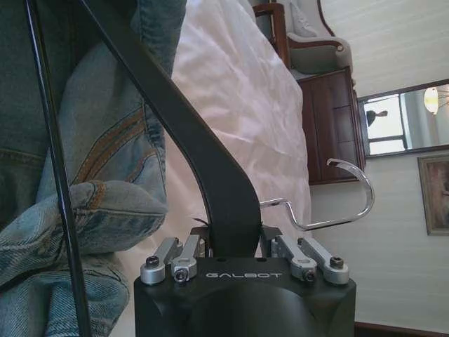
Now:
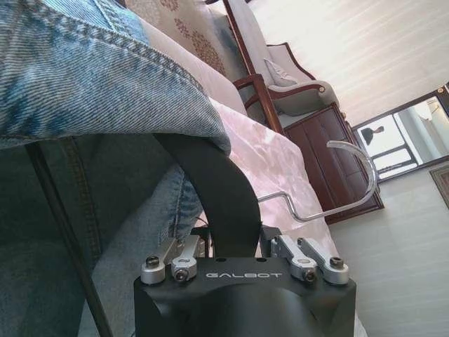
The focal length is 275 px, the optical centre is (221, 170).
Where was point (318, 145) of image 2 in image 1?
[320, 107]
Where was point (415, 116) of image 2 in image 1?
[420, 100]
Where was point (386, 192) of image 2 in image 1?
[371, 168]
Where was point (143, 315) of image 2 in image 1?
on the gripper
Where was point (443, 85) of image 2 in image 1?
out of view
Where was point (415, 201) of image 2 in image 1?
[395, 182]
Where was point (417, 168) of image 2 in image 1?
[406, 152]
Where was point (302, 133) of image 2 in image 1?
[308, 90]
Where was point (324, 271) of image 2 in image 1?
on the gripper
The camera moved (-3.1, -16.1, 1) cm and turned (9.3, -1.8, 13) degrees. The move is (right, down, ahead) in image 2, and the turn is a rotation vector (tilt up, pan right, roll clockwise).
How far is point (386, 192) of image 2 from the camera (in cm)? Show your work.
In image 1: (371, 168)
Lens distortion: small
With the camera's turn undone = (371, 168) rotated by (-9.3, 1.8, -13) degrees = (383, 177)
Disparity in y = 177 − 192 = -15 px
Pixels from centre = 177 − 170 = 7 px
Depth = (focal length × move down − pixels from centre × move ahead) / disparity = (275 × (-16.1) − 7 × 1) / (-15) = (-4427.5 − 7) / (-15) = -4434.5 / (-15) = 295.6 cm
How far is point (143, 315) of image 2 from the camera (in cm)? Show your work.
In image 1: it moves with the camera, so can't triangulate
Estimated depth ≈ 10.8 cm
